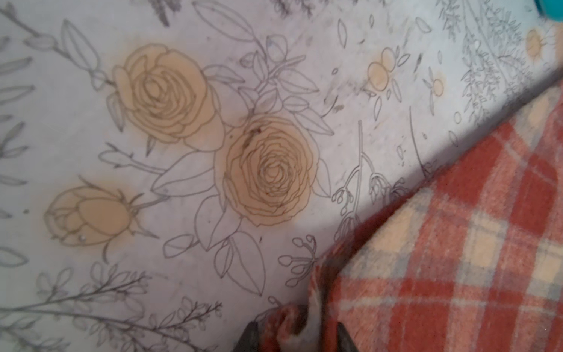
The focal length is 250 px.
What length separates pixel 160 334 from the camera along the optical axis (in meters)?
0.083

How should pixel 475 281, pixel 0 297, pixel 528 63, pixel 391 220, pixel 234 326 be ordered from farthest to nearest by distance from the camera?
pixel 528 63
pixel 475 281
pixel 391 220
pixel 234 326
pixel 0 297

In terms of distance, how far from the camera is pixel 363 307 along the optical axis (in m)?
0.108

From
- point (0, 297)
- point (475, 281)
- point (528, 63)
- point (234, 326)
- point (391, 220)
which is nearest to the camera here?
point (0, 297)

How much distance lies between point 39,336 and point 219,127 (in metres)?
0.075

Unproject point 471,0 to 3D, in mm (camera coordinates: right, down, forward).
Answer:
(106, -91, 140)

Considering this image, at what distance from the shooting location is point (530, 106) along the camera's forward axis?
157mm

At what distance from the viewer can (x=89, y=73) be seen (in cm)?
7.5

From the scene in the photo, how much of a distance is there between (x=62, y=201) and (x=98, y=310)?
0.103ft

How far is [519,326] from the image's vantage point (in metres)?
0.170

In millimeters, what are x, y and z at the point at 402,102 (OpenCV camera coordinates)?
(60, -33, 122)

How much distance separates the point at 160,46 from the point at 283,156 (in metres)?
0.050

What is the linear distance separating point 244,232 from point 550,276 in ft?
0.810

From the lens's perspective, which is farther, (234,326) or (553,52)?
(553,52)

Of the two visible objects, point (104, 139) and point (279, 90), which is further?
point (279, 90)

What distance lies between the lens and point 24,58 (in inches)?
2.73

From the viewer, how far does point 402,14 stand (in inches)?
4.69

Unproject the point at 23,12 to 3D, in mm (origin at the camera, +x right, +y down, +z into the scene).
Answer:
(-64, -38, 69)

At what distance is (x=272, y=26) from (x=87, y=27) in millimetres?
55

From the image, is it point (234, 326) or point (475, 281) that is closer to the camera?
point (234, 326)

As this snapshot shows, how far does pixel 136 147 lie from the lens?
0.079 meters

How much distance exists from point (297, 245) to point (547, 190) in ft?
0.680

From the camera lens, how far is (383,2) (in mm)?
115
